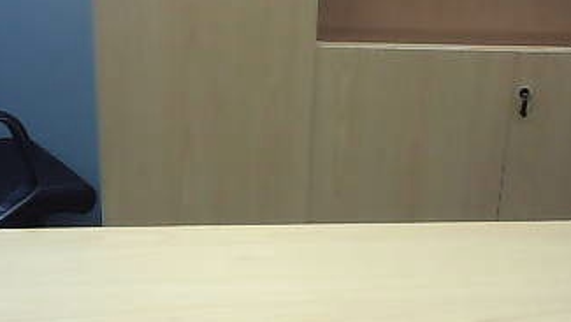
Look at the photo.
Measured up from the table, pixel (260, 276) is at 0.0 cm.
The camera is 26.0 cm above the table.
